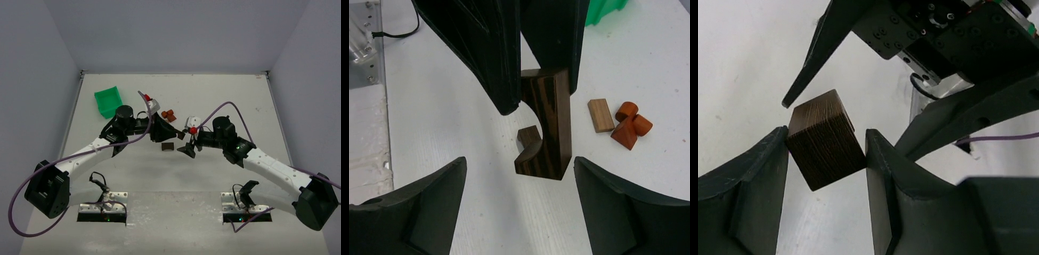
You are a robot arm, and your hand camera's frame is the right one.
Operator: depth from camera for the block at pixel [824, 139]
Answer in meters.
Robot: The camera is 0.147 meters from the block at pixel [824, 139].
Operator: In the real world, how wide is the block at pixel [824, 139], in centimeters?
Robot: 3.4 centimeters
